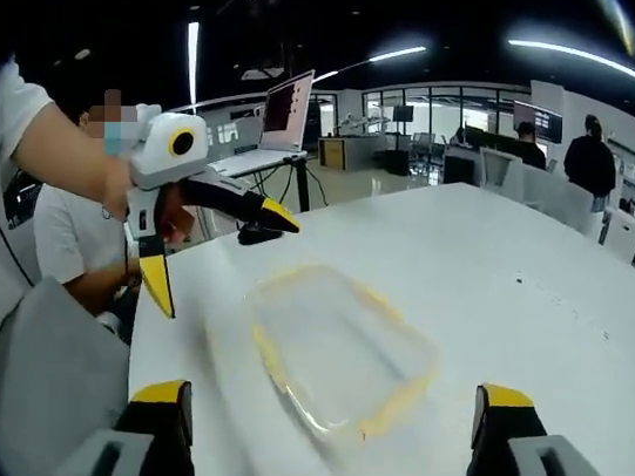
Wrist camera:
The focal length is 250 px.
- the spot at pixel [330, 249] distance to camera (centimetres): 45.9
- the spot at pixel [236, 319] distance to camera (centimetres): 30.4
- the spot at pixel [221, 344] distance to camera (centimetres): 26.5
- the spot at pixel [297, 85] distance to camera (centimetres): 62.5
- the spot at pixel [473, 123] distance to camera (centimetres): 431.0
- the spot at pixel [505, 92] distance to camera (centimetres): 347.6
